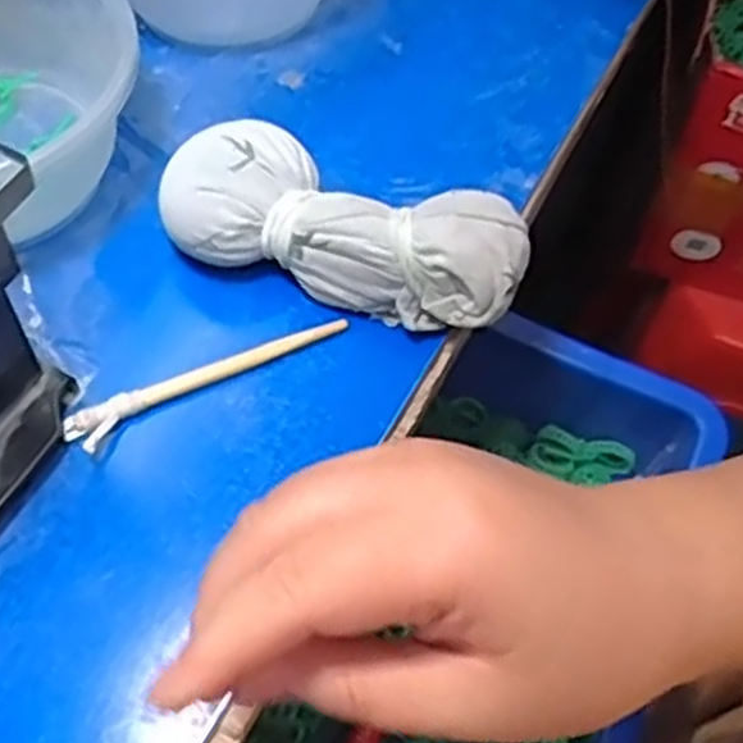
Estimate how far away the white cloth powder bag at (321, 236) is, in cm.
35.4
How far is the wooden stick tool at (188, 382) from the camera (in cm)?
34.2
